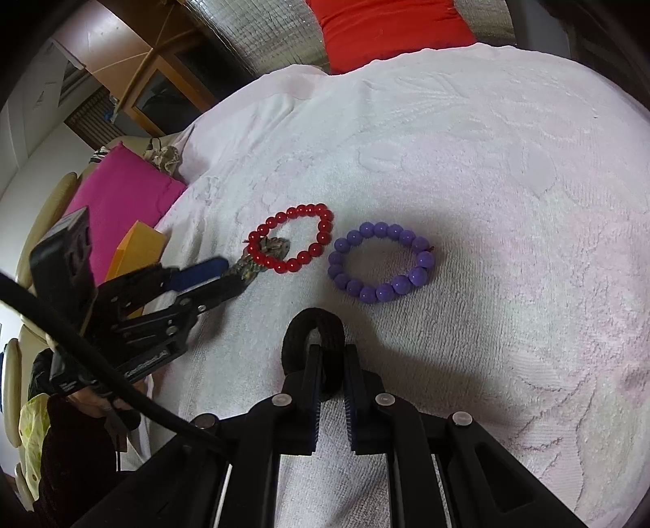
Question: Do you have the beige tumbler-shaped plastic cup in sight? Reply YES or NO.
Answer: NO

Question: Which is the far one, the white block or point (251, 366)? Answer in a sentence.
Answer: I don't see any white block in this image.

